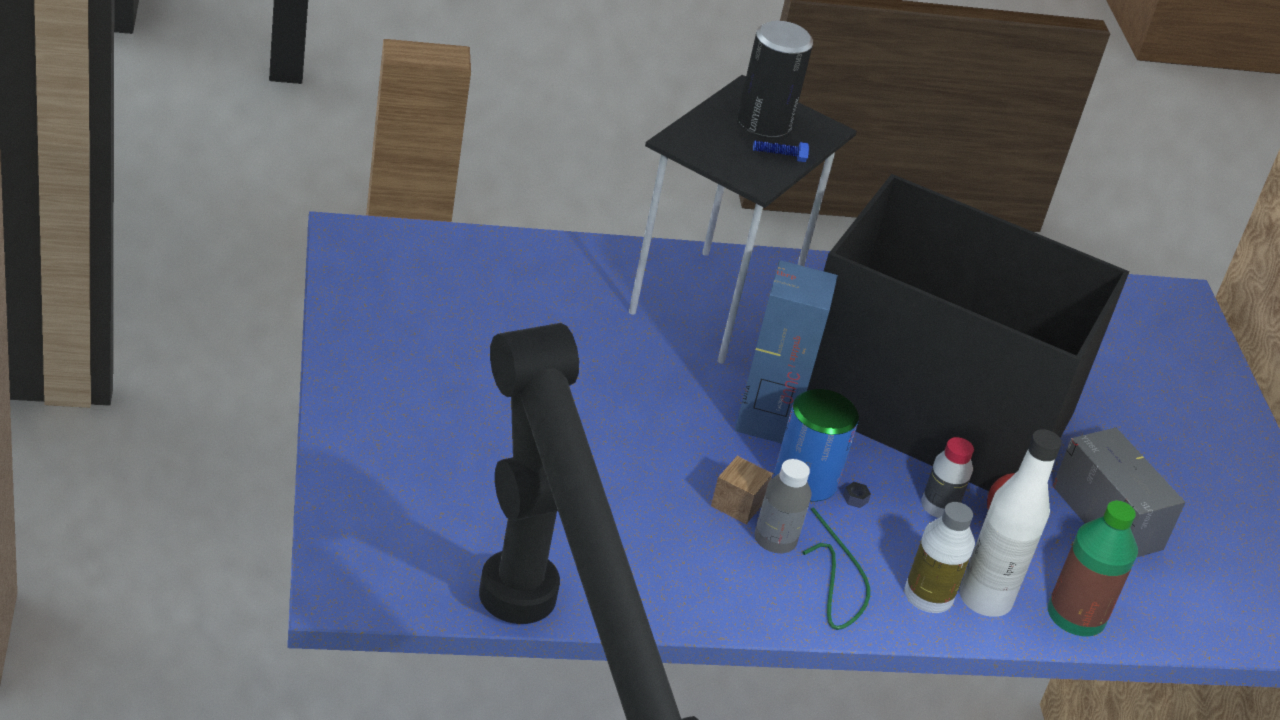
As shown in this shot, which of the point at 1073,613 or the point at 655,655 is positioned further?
the point at 1073,613

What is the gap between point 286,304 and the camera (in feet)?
12.519

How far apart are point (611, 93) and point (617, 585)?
109.88 inches

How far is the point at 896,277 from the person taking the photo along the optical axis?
2516mm

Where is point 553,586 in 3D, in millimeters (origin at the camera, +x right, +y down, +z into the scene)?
(-88, 230, 2095)

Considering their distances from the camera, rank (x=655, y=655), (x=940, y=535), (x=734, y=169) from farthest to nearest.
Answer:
(x=734, y=169) > (x=940, y=535) > (x=655, y=655)

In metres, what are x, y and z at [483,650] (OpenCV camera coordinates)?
(-0.158, 0.294, 2.087)

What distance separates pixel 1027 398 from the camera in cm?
228.1

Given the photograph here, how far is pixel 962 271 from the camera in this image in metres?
2.468

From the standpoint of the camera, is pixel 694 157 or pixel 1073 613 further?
pixel 694 157

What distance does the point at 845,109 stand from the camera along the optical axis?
13.638ft

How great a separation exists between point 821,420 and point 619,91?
7.960ft

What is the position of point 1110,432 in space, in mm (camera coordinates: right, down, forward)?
(540, 83, 2369)

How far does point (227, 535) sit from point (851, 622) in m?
1.473

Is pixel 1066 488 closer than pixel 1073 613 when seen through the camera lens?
No

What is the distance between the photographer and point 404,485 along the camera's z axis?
2223 mm

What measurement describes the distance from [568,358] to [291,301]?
6.413 ft

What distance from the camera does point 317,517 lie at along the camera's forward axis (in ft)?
7.102

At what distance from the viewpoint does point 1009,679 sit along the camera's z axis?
3.382 meters

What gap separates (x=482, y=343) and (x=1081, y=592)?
2.449 ft

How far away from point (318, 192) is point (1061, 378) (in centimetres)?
218.2

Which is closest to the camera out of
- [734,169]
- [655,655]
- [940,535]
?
[655,655]

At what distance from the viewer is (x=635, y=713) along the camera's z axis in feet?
6.071
